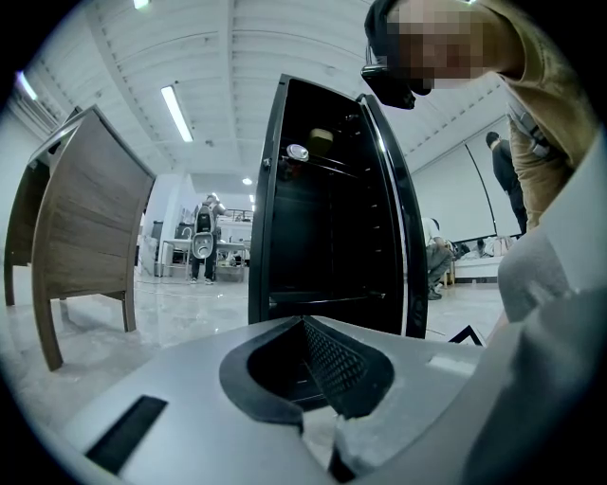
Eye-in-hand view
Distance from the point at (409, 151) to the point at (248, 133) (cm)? 368
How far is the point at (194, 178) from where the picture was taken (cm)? 300
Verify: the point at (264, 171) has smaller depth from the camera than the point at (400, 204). Yes
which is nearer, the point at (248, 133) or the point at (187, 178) point at (248, 133)
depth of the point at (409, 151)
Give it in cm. 271
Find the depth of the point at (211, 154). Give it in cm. 247
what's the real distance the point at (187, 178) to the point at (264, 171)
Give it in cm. 404
